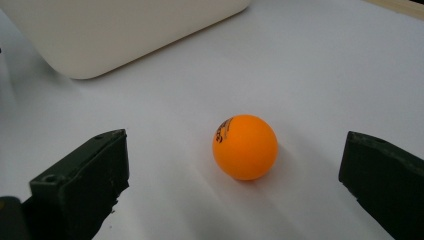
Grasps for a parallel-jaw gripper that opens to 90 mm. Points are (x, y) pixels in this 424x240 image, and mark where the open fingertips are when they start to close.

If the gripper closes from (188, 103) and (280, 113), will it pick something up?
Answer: No

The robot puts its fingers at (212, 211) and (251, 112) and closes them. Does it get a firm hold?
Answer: Yes

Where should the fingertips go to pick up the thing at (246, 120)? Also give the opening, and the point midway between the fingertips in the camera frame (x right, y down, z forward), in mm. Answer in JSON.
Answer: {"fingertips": [[197, 150], [291, 164]], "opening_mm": 62, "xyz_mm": [21, 25, 144]}

